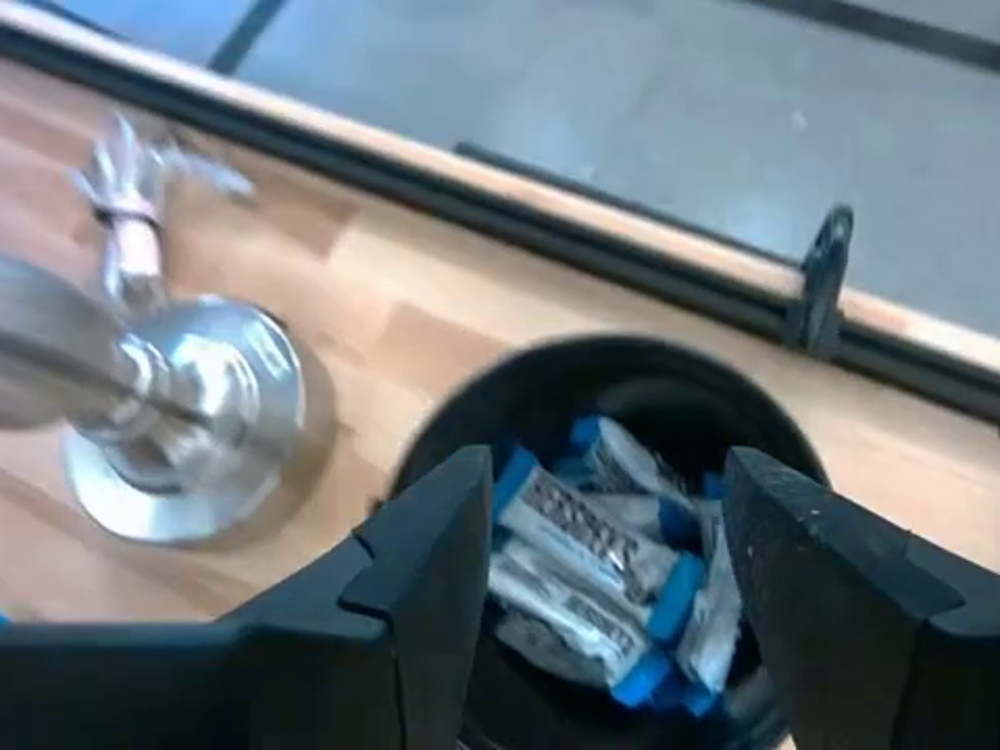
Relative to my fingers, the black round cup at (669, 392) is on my right.
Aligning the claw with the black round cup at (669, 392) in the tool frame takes 3.2 centimetres right and 4.8 centimetres down.
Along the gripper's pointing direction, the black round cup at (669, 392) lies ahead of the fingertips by 15.5 centimetres.
